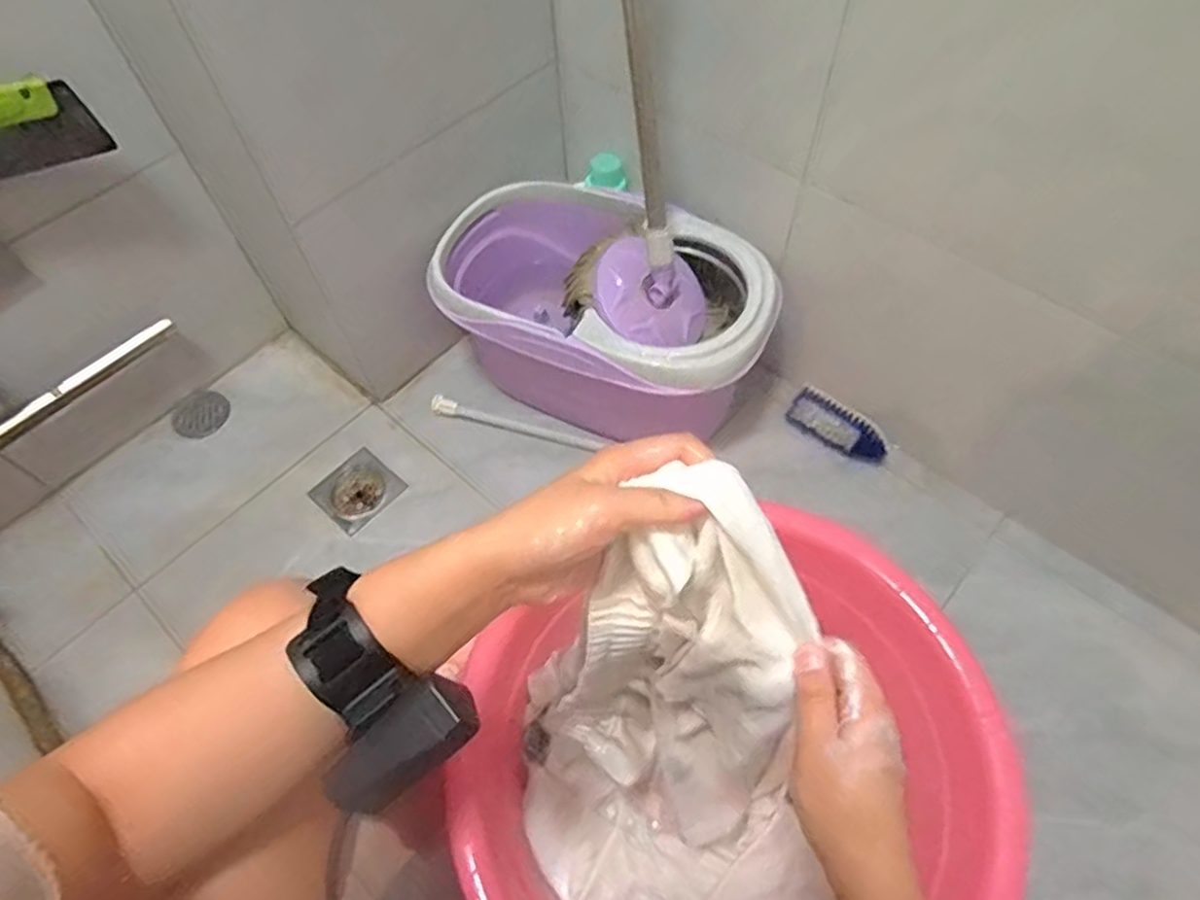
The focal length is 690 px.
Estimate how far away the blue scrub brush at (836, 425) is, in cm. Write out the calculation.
Opposite edges: (792, 401), (887, 455)
Physical span across the view ~ 14.7 cm
Apparent span = sqrt((887 - 792)**2 + (455 - 401)**2) = 109 px
Depth = focal length * physical span / apparent span = 690 * 14.7 / 109 = 93.1 cm
